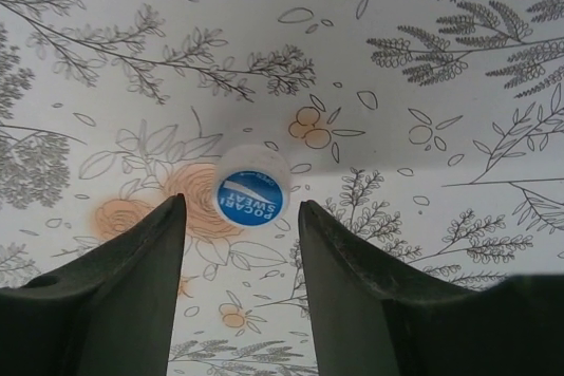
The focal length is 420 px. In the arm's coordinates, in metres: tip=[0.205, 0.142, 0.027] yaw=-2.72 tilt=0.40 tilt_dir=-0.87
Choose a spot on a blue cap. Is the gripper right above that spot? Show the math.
Blue cap: at (254, 190)
Where the gripper would land: (242, 200)
Error right in the image ≈ 0.004 m
Error up in the image ≈ 0.005 m
Image right, in the arm's axes = (cos(yaw), sin(yaw)) = (cos(-2.72), sin(-2.72)) = (-0.912, -0.409)
Image up, in the arm's axes = (-sin(yaw), cos(yaw)) = (0.409, -0.912)
Move = error right * image right + error up * image up = 0.004 * (-0.912, -0.409) + 0.005 * (0.409, -0.912) = (-0.002, -0.006) m
New position = tip + move = (0.205, 0.142) + (-0.002, -0.006) = (0.203, 0.136) m
Distance to move = sqrt((-0.002)^2 + (-0.006)^2) = 0.006 m
Lined up (within 0.02 m)? 0.006 < 0.02, so yes
